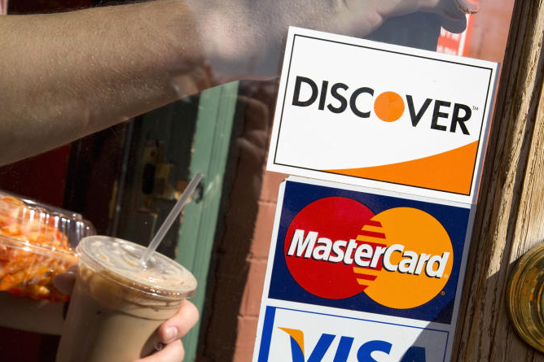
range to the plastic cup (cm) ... 61
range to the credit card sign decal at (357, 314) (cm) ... 61
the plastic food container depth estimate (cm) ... 66
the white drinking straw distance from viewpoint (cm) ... 61
